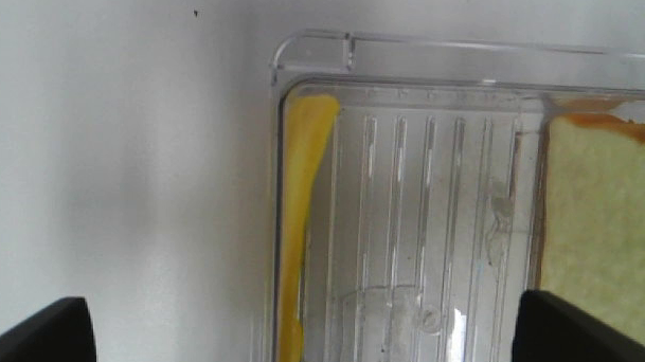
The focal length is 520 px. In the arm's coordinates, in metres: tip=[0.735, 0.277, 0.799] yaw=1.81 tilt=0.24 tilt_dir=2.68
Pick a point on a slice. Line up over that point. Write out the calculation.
Slice: at (594, 200)
Going straight down, the gripper lands at: (270, 247)
Error right in the image ≈ 0.101 m
Error up in the image ≈ 0.023 m
Image right, in the arm's axes = (cos(yaw), sin(yaw)) = (cos(1.81), sin(1.81)) = (-0.237, 0.972)
Image up, in the arm's axes = (-sin(yaw), cos(yaw)) = (-0.972, -0.237)
Move = error right × image right + error up × image up = 0.101 × (-0.237, 0.972) + 0.023 × (-0.972, -0.237) = (-0.046, 0.093) m
New position = tip + move = (0.735, 0.277) + (-0.046, 0.093) = (0.689, 0.370) m
Length of the move = √((-0.046)² + 0.093²) = 0.104 m
Lined up already (within 0.02 m)? 0.104 ≥ 0.02, so no
